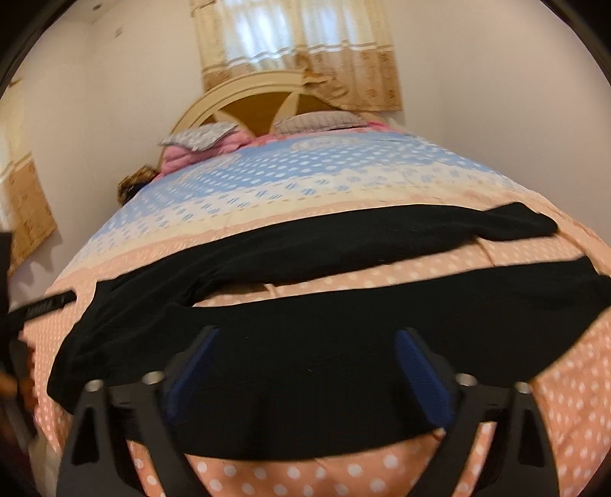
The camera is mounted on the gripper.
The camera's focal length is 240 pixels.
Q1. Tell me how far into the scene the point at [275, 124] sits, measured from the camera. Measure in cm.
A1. 152.9 cm

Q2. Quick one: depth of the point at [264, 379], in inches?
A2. 6.5 in

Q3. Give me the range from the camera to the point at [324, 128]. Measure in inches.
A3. 52.0 in

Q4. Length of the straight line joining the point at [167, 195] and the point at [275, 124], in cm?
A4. 113.0 cm

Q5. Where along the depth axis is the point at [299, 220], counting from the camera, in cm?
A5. 36.8 cm

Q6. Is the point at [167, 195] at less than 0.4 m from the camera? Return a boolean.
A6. false

